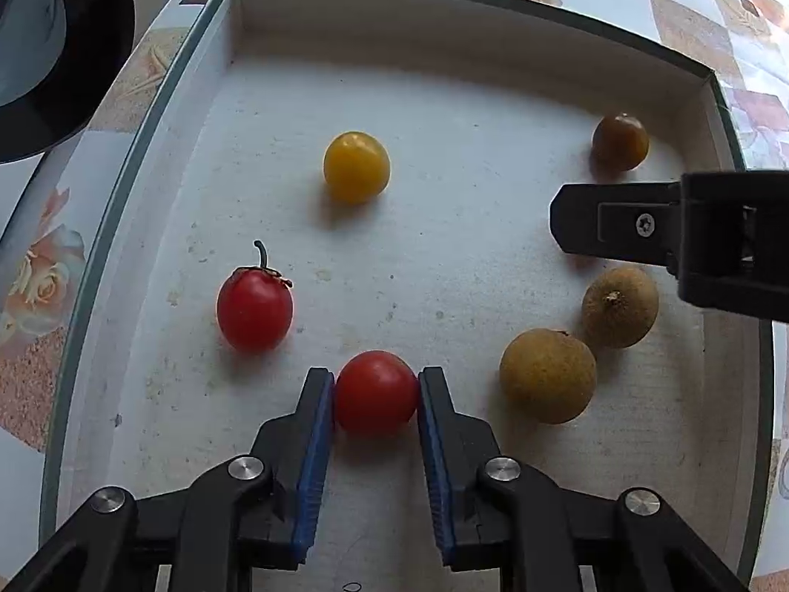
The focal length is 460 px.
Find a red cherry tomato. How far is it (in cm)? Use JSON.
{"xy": [254, 304], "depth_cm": 11.9}
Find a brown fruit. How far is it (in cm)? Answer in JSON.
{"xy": [547, 371], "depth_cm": 11.2}
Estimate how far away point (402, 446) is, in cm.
12.5
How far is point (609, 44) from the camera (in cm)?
15.5
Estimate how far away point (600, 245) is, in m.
0.11
